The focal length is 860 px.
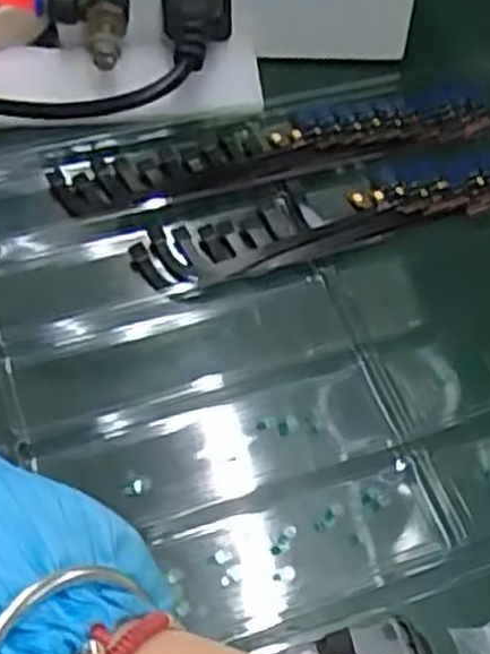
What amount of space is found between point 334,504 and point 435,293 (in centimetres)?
9.3

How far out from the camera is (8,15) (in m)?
0.382

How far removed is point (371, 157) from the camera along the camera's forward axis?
1.187 ft

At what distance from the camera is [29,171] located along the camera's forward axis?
0.363m

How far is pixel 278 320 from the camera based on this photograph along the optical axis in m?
0.317

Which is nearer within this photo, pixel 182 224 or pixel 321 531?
pixel 321 531

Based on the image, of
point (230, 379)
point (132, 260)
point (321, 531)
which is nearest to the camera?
point (321, 531)

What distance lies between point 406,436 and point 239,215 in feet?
0.373

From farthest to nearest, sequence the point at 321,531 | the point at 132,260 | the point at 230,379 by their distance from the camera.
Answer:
1. the point at 132,260
2. the point at 230,379
3. the point at 321,531

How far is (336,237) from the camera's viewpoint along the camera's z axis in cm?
33.8

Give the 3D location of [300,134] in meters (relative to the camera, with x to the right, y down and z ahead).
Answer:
(0.024, -0.080, 0.371)

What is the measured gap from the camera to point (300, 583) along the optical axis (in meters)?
0.261

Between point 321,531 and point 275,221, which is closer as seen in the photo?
point 321,531

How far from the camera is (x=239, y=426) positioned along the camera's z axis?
0.294 metres

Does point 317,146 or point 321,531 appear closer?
point 321,531

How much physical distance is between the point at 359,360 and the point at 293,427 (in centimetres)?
3.6

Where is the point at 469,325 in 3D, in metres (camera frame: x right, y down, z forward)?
(0.083, 0.000, 0.311)

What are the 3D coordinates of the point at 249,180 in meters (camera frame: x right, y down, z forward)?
(0.003, -0.057, 0.352)

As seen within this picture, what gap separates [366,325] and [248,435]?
6.1 cm

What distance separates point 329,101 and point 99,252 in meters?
0.122

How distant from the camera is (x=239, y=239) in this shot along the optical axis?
1.116 ft

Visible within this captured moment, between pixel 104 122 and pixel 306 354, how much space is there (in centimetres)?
13.1

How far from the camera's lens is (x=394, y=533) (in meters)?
0.271
